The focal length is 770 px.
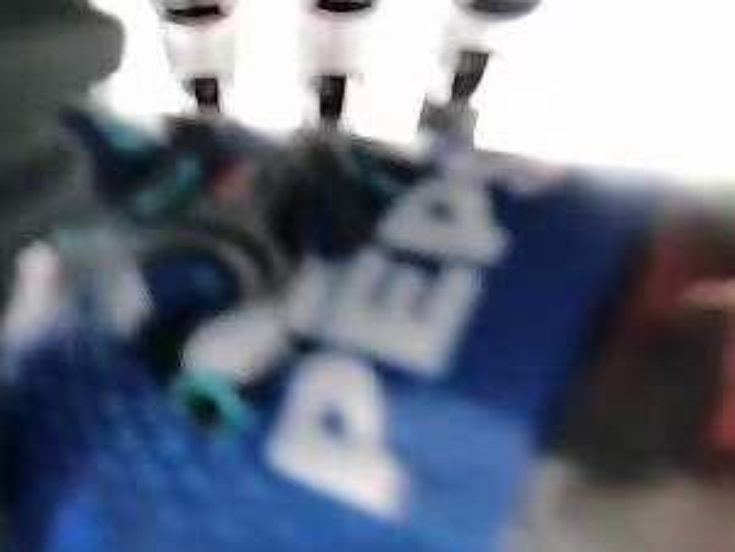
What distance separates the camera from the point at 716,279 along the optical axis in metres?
0.098

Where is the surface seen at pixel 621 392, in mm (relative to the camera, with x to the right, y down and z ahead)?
(29, 14, 95)

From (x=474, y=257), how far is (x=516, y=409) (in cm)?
2.1

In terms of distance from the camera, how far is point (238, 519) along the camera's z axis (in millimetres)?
99

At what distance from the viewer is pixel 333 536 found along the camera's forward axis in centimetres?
9.5

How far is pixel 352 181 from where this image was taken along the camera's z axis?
11.4cm

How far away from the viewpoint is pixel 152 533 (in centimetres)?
10.2

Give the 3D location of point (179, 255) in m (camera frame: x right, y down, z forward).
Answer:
(-0.027, -0.003, 0.112)

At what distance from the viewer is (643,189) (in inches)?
4.12

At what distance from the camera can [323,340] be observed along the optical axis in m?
0.105

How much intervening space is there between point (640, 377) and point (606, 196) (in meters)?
0.024

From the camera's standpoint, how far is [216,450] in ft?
0.334

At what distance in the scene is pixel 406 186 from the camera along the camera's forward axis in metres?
0.113

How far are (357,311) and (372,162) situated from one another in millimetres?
23

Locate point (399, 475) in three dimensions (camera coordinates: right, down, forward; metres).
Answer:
(0.004, 0.025, 0.096)

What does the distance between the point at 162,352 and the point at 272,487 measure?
0.084 feet

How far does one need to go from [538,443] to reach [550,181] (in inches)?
1.36
